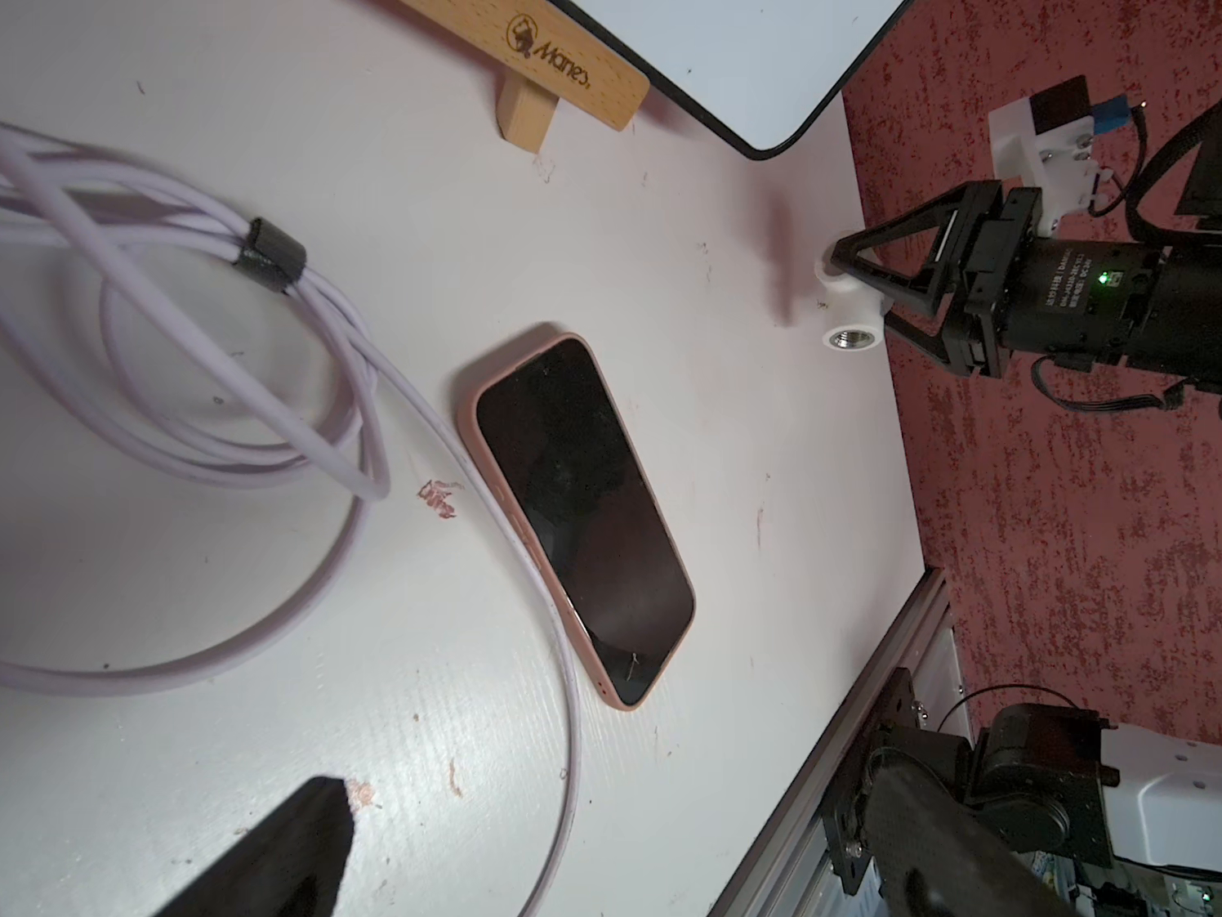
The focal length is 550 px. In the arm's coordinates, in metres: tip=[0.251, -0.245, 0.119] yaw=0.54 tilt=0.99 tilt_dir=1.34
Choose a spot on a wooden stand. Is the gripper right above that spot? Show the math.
Wooden stand: pixel (568, 73)
Where the gripper would land: (353, 707)
Gap right in the picture ~ 0.035 m
Gap up in the picture ~ 0.199 m
Picture right, in the arm's axes = (cos(yaw), sin(yaw)) = (cos(0.54), sin(0.54)) = (0.858, 0.514)
Picture up, in the arm's axes = (-sin(yaw), cos(yaw)) = (-0.514, 0.858)
Move = gap right * picture right + gap up * picture up = 0.035 * (0.858, 0.514) + 0.199 * (-0.514, 0.858) = (-0.072, 0.189) m
New position = tip + move = (0.251, -0.245) + (-0.072, 0.189) = (0.179, -0.056) m
Distance to move = sqrt((-0.072)**2 + 0.189**2) = 0.202 m
Lined up (within 0.02 m)? 0.202 >= 0.02, so no
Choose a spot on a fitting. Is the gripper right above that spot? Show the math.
Fitting: pixel (846, 326)
Where the gripper would land: (353, 707)
Gap right in the picture ~ 0.304 m
Gap up in the picture ~ 0.205 m
Picture right, in the arm's axes = (cos(yaw), sin(yaw)) = (cos(0.54), sin(0.54)) = (0.858, 0.514)
Picture up, in the arm's axes = (-sin(yaw), cos(yaw)) = (-0.514, 0.858)
Move = gap right * picture right + gap up * picture up = 0.304 * (0.858, 0.514) + 0.205 * (-0.514, 0.858) = (0.155, 0.332) m
New position = tip + move = (0.251, -0.245) + (0.155, 0.332) = (0.406, 0.087) m
Distance to move = sqrt(0.155**2 + 0.332**2) = 0.366 m
Lined up (within 0.02 m)? 0.366 >= 0.02, so no
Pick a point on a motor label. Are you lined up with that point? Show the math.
Motor label: pixel (1074, 288)
Where the gripper would land: (353, 707)
Gap right in the picture ~ 0.283 m
Gap up in the picture ~ 0.178 m
Picture right, in the arm's axes = (cos(yaw), sin(yaw)) = (cos(0.54), sin(0.54)) = (0.858, 0.514)
Picture up, in the arm's axes = (-sin(yaw), cos(yaw)) = (-0.514, 0.858)
Move = gap right * picture right + gap up * picture up = 0.283 * (0.858, 0.514) + 0.178 * (-0.514, 0.858) = (0.151, 0.298) m
New position = tip + move = (0.251, -0.245) + (0.151, 0.298) = (0.402, 0.053) m
Distance to move = sqrt(0.151**2 + 0.298**2) = 0.334 m
Lined up (within 0.02 m)? 0.334 >= 0.02, so no
